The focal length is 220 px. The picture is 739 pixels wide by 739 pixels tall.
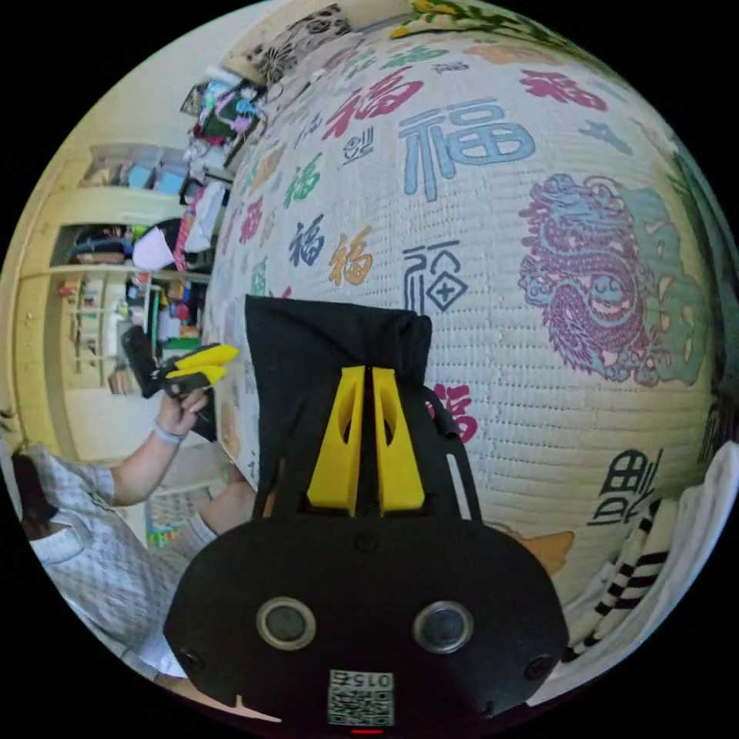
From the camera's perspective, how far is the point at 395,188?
186 millimetres

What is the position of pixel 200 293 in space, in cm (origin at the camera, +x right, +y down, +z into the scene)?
(-189.1, -92.0, 185.0)

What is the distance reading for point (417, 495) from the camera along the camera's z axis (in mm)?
61

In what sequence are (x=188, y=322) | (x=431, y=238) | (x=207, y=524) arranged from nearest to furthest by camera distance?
(x=431, y=238) < (x=207, y=524) < (x=188, y=322)

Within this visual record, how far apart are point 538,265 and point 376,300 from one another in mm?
151

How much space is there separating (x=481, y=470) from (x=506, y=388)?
71 millimetres

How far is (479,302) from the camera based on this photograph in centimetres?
15.3

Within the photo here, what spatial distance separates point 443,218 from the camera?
161 millimetres

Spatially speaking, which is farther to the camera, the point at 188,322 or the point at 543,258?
the point at 188,322

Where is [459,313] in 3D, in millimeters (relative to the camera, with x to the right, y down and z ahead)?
(70, -52, 164)

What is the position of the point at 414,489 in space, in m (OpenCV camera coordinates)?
(0.013, 0.035, 0.063)

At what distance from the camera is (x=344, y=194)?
0.231m

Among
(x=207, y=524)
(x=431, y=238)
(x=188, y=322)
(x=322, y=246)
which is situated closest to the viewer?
(x=431, y=238)

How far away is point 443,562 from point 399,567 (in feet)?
0.035

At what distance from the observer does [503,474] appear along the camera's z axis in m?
0.147

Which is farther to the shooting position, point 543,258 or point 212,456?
point 212,456

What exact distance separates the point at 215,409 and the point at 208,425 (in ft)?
0.227

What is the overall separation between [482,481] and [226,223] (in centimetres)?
118.1

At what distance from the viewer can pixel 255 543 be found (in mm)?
42

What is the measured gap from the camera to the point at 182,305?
6.343ft

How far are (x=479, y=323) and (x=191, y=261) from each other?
1801mm

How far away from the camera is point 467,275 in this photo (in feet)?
0.512

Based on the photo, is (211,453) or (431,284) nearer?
(431,284)
